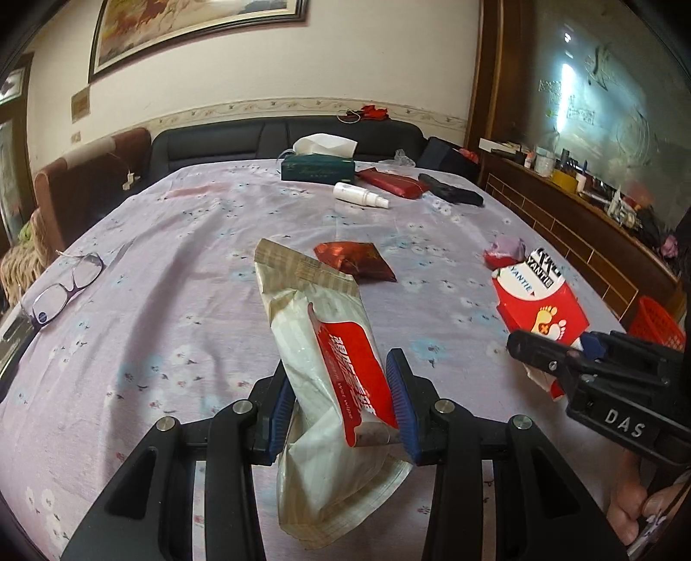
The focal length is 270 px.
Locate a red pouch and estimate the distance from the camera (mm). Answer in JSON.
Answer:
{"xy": [395, 184], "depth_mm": 503}

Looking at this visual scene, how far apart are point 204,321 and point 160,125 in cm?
207.3

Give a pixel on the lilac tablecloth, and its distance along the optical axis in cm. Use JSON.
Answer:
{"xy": [182, 276], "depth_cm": 23.7}

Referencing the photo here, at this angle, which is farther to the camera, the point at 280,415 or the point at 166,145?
the point at 166,145

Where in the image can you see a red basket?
(657, 322)

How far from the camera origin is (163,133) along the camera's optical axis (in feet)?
4.173

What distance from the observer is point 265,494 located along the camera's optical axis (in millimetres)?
104

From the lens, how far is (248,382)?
161 millimetres

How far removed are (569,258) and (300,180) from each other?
0.850m

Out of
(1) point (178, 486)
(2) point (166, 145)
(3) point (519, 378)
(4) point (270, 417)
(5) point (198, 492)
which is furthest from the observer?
(2) point (166, 145)

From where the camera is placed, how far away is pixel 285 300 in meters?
0.103

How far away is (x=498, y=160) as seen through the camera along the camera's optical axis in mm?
1033

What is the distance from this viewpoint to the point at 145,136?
1.267 m

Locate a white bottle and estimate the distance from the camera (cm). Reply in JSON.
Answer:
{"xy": [361, 194], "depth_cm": 41.5}

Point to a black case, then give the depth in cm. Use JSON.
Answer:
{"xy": [451, 192], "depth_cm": 49.9}

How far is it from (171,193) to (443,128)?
1770mm

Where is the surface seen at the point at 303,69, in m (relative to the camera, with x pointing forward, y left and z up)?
(1.263, 0.262, 1.393)

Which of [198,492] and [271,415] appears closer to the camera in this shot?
[271,415]

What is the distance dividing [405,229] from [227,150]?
1.438 meters

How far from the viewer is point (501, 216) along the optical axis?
0.475 metres

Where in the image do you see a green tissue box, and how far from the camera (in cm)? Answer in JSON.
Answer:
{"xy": [318, 168], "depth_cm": 47.0}

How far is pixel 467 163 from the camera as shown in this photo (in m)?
1.192

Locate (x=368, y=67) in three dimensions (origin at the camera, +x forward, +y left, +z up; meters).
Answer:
(1.269, -0.154, 1.417)
